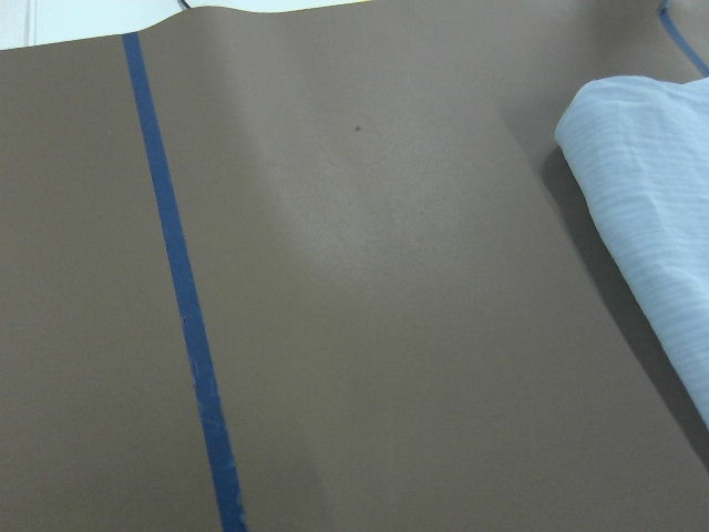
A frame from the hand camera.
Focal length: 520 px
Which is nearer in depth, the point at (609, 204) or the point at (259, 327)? point at (259, 327)
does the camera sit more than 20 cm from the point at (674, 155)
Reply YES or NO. YES
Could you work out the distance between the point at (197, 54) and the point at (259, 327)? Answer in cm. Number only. 20
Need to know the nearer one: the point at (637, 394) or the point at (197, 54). point at (637, 394)
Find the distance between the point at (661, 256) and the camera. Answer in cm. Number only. 28
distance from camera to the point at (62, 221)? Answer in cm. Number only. 27
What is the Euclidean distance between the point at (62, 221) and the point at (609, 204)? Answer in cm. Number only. 30
